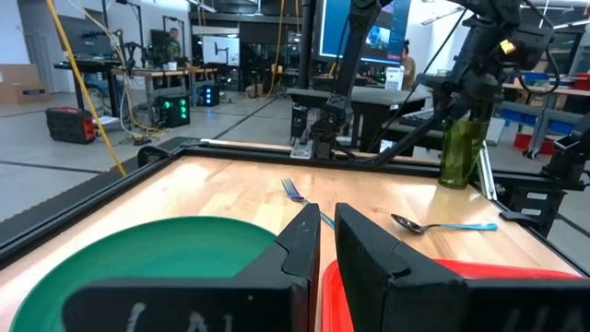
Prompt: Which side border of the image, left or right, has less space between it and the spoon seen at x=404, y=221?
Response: right

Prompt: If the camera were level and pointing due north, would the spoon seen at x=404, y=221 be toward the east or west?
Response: east

